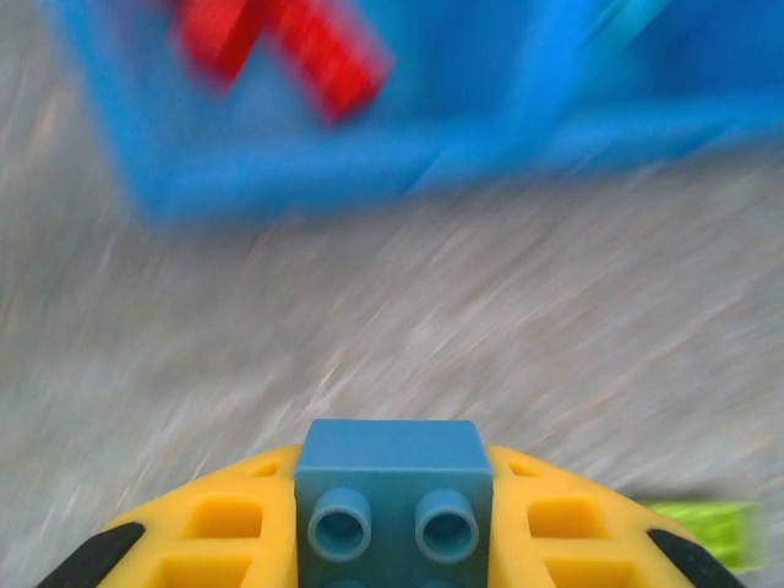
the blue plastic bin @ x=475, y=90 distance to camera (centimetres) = 20
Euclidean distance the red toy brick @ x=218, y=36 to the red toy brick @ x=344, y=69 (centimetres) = 6
